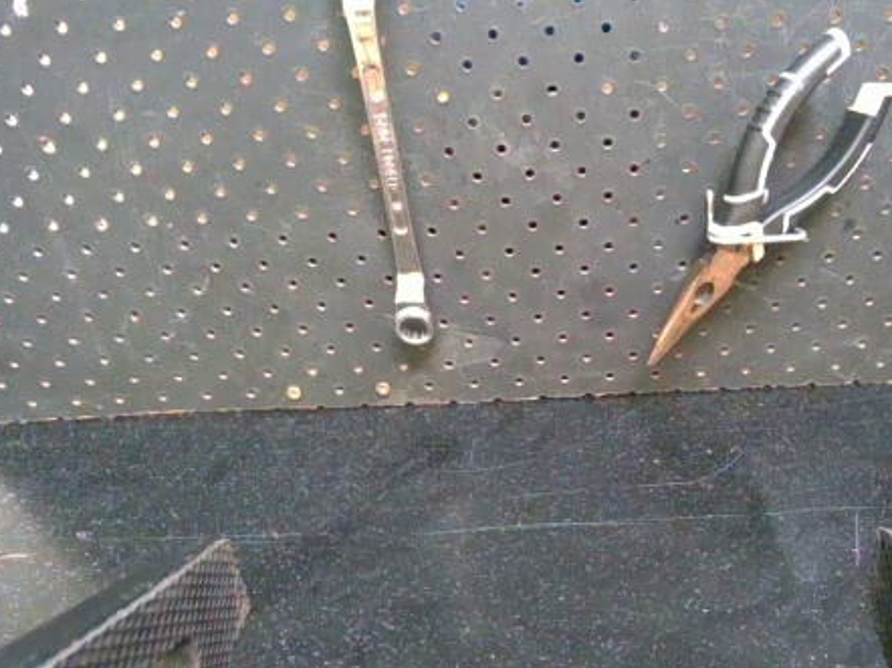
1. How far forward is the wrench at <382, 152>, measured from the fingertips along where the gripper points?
Around 23.4 cm.
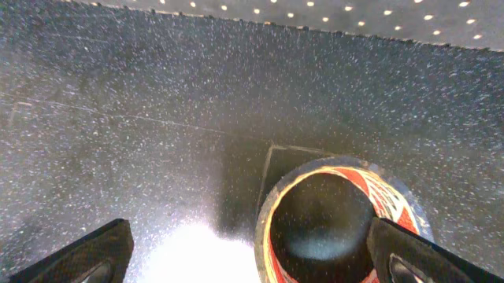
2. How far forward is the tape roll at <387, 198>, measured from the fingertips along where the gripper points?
Around 3.9 cm.
